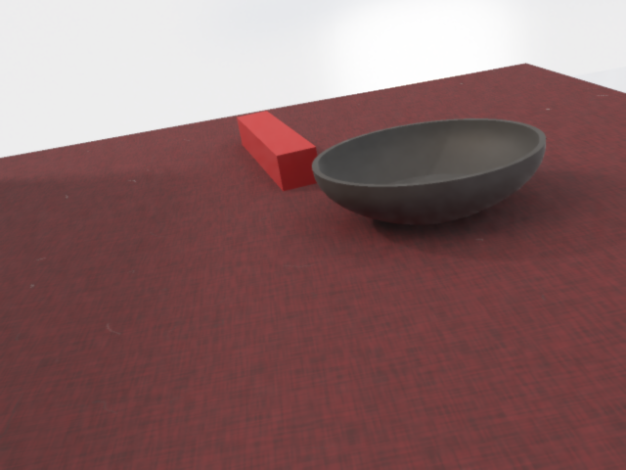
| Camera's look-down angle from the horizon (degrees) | 21° |
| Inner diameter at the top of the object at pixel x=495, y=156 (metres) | 0.12 m |
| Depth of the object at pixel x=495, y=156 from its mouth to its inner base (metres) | 0.03 m |
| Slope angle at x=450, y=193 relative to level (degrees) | 74° |
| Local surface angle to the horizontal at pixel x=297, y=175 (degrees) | 90° |
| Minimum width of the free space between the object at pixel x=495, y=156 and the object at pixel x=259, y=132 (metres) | 0.04 m |
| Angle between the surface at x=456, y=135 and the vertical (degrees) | 23° |
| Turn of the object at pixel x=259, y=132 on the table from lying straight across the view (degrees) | 75° |
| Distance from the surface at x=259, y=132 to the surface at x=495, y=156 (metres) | 0.20 m |
